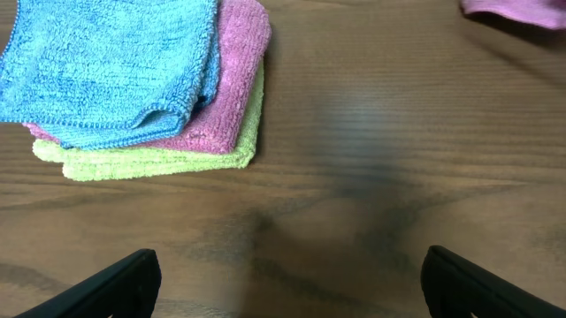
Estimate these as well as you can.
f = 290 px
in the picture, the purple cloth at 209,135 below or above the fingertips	above
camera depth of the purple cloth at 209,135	17.0 centimeters
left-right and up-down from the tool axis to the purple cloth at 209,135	4.4 centimeters to the left, 1.0 centimeters up
